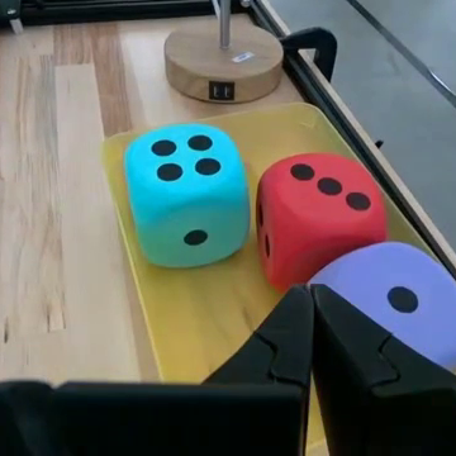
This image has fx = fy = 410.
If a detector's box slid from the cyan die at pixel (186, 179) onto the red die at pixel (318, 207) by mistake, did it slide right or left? right
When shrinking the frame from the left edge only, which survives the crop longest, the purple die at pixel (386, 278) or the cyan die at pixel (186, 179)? the purple die
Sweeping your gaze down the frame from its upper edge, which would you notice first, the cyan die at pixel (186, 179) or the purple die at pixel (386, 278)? the cyan die
